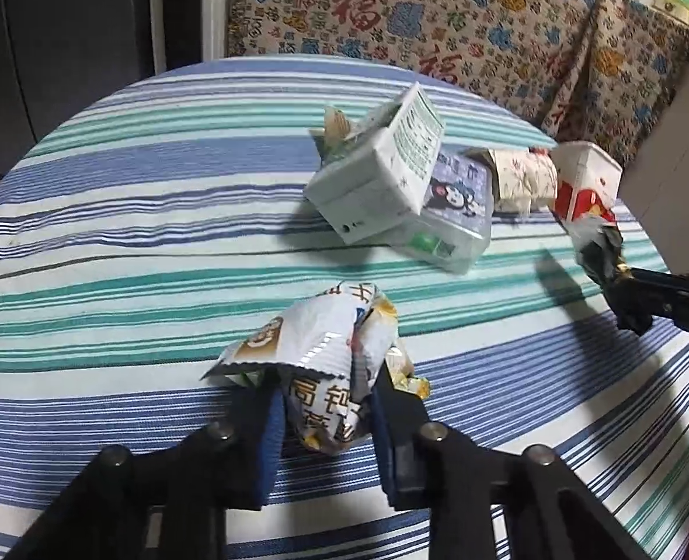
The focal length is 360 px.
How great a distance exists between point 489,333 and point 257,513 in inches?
6.02

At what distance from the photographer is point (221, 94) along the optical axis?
0.315 metres

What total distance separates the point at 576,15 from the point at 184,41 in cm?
105.3

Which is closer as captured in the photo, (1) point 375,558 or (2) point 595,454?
(1) point 375,558

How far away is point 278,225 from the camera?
214mm

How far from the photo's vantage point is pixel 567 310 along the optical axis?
0.715 ft

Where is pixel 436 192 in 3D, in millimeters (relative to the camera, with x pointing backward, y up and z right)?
(-207, 52, 56)

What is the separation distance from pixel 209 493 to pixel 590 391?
221mm

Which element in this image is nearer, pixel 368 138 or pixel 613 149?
pixel 368 138

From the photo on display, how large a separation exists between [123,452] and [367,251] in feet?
0.570

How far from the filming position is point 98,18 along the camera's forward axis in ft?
1.738

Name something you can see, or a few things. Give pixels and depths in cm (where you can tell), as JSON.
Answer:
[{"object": "bag", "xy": [597, 249], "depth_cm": 18.8}, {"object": "striped round table", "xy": [127, 225], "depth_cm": 19.2}, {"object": "clear cartoon-printed box", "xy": [454, 214]}]

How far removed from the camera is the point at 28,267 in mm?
156

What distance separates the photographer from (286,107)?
1.027ft

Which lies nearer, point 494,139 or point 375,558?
point 375,558

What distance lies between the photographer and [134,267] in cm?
17.5

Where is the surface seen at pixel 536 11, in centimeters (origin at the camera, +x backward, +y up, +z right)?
(-65.1, 70.5, 52.8)

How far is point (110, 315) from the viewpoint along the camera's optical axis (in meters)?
0.155
